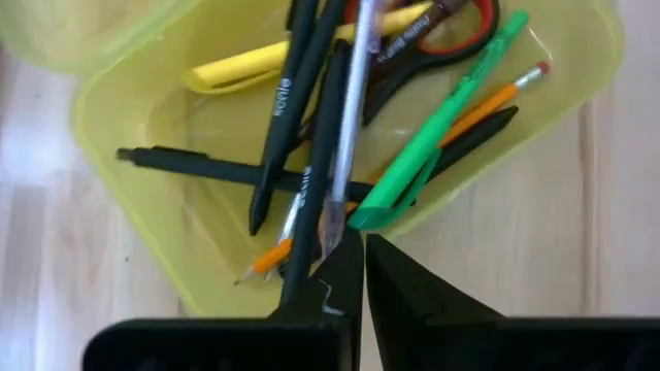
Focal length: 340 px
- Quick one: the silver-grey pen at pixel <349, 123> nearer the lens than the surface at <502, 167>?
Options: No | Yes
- Yes
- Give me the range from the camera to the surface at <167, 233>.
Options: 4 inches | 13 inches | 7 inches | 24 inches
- 7 inches
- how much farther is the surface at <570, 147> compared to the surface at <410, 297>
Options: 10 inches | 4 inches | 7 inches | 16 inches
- 4 inches
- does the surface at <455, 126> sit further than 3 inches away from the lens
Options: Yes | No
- Yes
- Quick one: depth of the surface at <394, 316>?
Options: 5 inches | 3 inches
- 3 inches
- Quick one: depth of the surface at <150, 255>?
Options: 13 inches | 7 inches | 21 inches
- 7 inches
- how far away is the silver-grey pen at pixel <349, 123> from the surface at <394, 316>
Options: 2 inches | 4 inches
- 4 inches
